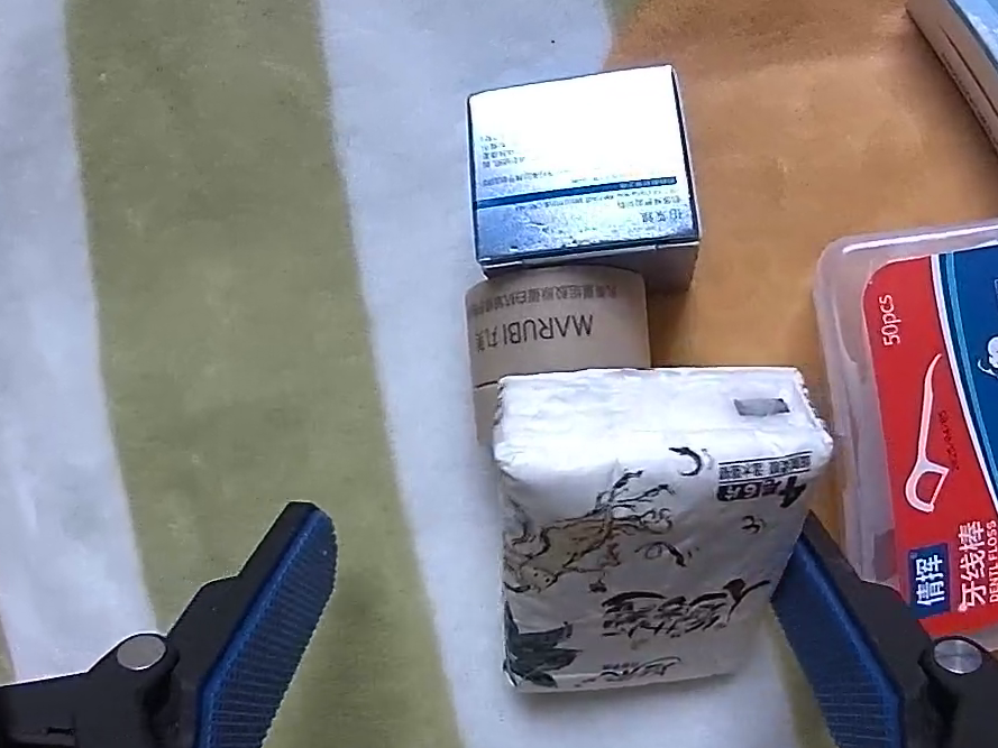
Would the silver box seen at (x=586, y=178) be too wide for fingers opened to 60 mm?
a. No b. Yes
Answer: a
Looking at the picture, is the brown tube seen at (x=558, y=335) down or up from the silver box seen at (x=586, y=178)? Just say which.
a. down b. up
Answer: a
